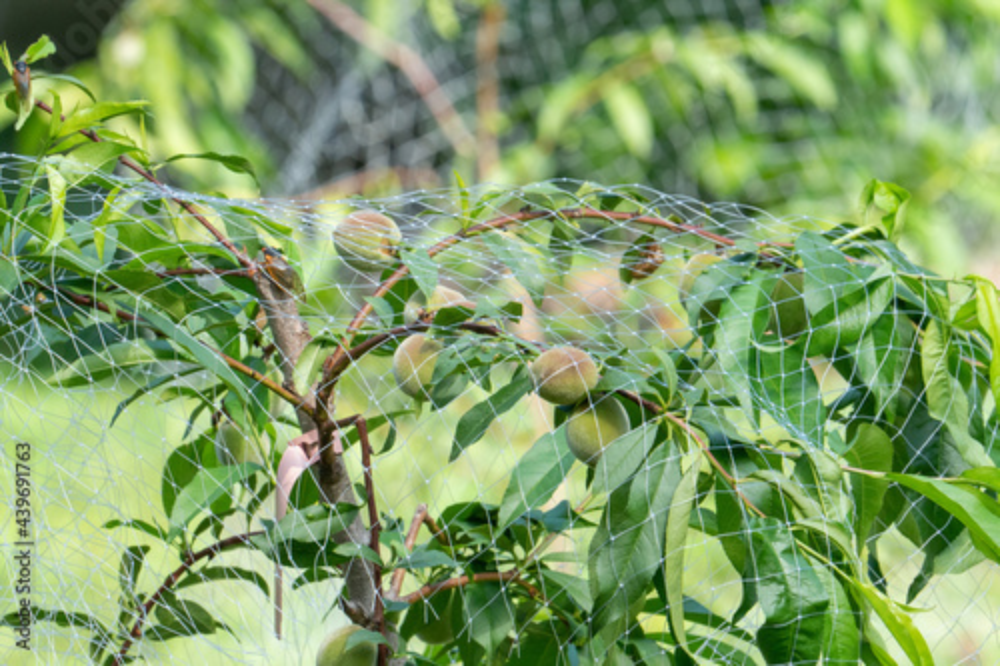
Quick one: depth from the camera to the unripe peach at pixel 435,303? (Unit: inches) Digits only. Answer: 41.7
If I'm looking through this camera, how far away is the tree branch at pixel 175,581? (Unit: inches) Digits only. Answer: 41.5
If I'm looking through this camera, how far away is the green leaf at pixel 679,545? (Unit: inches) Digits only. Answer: 35.6
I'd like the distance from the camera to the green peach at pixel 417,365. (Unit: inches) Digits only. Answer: 41.0
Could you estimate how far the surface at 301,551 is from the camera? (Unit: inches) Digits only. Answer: 39.5
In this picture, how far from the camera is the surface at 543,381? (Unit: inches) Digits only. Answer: 38.3
